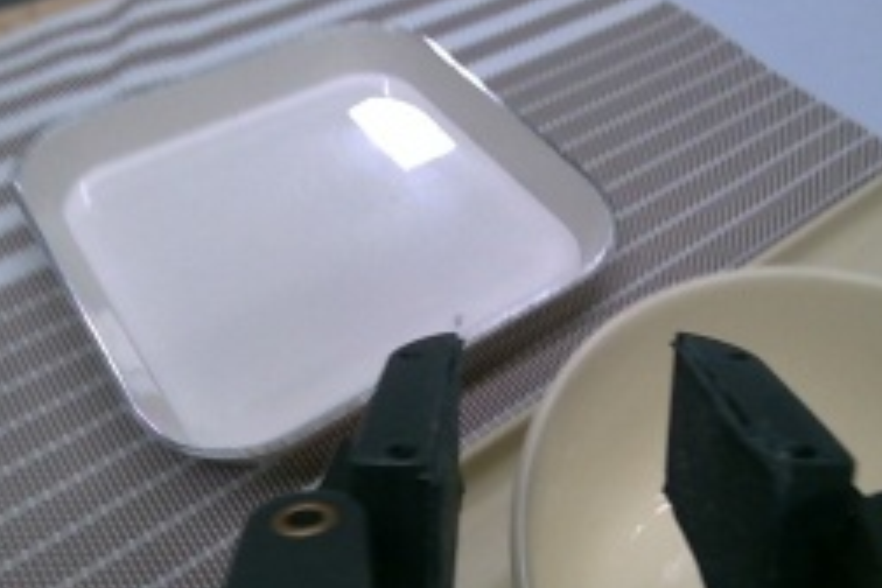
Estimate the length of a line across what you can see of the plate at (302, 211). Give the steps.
Physical size ≈ 15.2 cm
Edge pixels: (91, 331), (503, 107)
Apparent size = √((503 - 91)² + (331 - 107)²) = 469 px
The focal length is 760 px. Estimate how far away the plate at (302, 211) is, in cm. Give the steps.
Depth = focal length · physical size / apparent size = 760 · 15.2 / 469 = 24.6 cm
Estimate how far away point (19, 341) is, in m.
0.215
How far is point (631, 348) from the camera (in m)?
0.149
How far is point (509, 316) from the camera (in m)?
0.209
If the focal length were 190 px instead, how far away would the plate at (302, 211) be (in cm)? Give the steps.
Depth = focal length · physical size / apparent size = 190 · 15.2 / 469 = 6.2 cm
